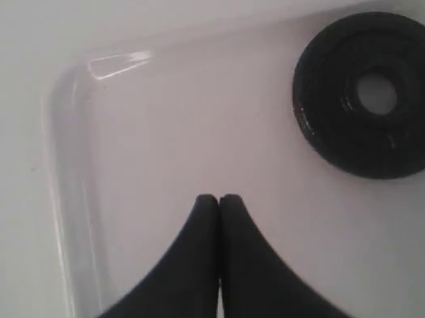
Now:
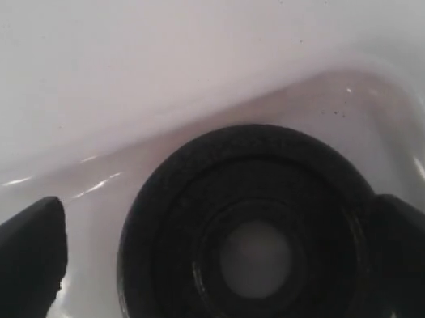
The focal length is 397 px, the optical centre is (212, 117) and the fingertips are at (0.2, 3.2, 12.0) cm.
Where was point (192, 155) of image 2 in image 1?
[346, 24]
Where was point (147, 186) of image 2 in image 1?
[316, 38]
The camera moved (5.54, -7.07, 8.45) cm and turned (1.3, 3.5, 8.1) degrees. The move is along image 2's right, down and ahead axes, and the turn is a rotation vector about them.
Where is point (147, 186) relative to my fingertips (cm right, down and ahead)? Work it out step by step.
Match in image 1: (316, 38)
Lens distortion: small
Without the rotation = (316, 38) rotated by (-1.3, -3.5, -8.1) degrees = (279, 36)
Parallax in y = 36 - 186 = -150 px
Pixels from centre = 36 - 117 = -81 px
Depth = (focal length · move down - pixels from centre · move ahead) / parallax = (397 · (-7.07) - (-81) · 8.45) / (-150) = (-2806.79 - (-684.45)) / (-150) = -2122.34 / (-150) = 14.1 cm
Right of the camera = (x - centre x) · depth / focal length = (147 - 212) · 14.1 / 397 = -2.3 cm
Down from the camera = (y - centre y) · depth / focal length = (186 - 117) · 14.1 / 397 = 2.5 cm
From the fingertips = (right, down, depth) - fingertips = (-2.3, 2.5, 14.1) - (0.2, 3.2, 12.0) = (-2.5, -0.7, 2.1) cm
Would the fingertips close on that exact spot? no
